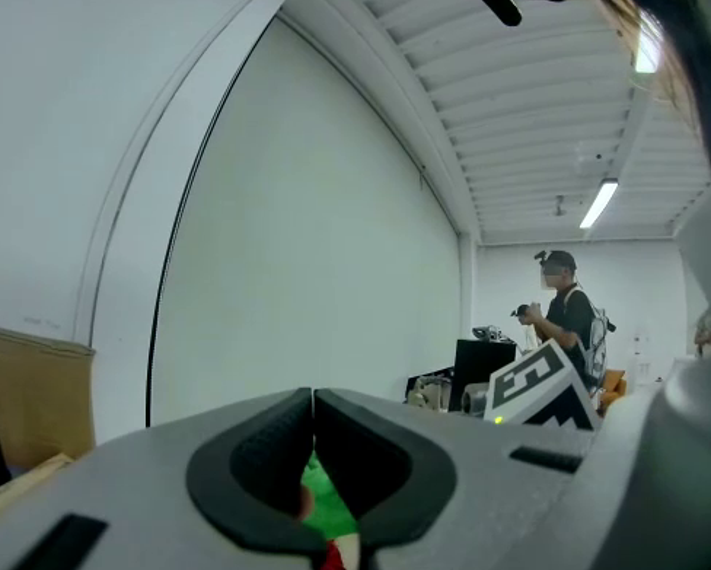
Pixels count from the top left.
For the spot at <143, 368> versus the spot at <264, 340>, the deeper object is the spot at <264, 340>.
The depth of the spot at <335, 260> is 39.5 in.
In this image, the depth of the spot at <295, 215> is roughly 31.5 in.
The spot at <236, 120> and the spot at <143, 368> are 31.3 in apart.
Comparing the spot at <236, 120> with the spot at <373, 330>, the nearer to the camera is the spot at <236, 120>.
